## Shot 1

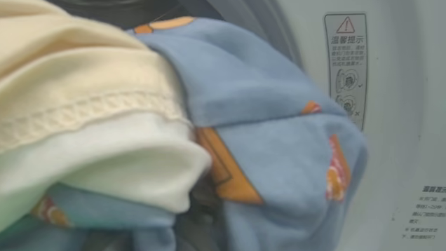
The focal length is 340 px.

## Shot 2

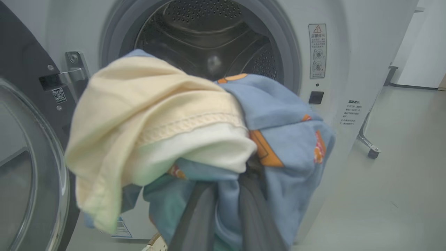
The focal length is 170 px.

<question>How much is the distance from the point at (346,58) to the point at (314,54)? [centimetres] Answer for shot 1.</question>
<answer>1.9 cm</answer>
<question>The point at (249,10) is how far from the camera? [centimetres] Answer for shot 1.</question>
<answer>20.8 cm</answer>
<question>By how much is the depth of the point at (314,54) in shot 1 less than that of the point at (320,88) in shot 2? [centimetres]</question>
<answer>4.0 cm</answer>
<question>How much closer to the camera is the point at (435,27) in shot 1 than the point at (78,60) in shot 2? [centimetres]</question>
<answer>4.4 cm</answer>
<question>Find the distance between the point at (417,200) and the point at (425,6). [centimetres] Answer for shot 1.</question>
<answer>11.8 cm</answer>
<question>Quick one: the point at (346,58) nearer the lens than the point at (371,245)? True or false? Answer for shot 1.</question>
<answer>true</answer>
